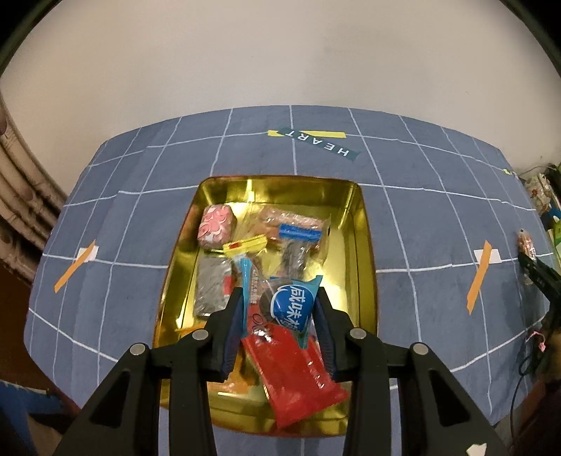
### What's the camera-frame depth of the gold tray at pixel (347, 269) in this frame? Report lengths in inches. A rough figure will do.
8

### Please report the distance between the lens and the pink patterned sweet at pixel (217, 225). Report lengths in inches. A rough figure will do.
9

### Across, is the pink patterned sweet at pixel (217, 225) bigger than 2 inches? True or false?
False.

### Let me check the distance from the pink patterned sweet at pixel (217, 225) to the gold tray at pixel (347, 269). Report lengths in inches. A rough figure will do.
6

